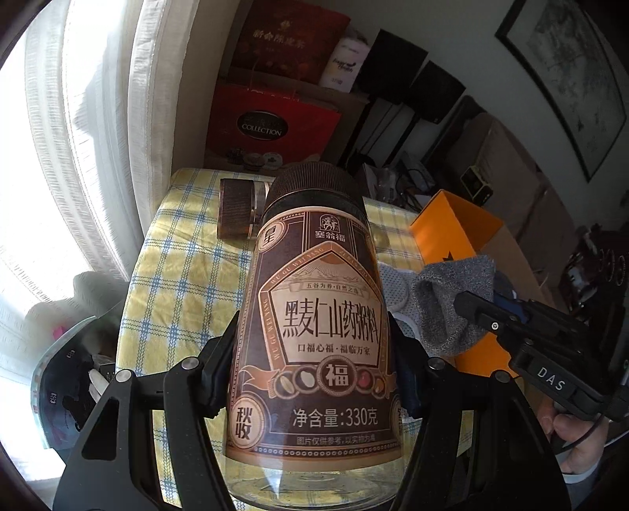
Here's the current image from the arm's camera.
which of the spot at (458, 173) and the brown-labelled jar near (319, 315) does the camera see from farther away
Reply in plain English.

The spot at (458, 173) is farther.

Give me the range from the camera to the spot at (495, 211). I need it in centimeters. Reply in plain English.

It's roughly 84.5 cm from the lens.

Give me the depth of the spot at (142, 347). I need it in centimeters. Reply in plain English.

Roughly 16.3 cm.

what is distance of the checked tablecloth near (185, 283) to the camera
I need it in centimeters. Reply in plain English.

About 21.1 cm from the camera.

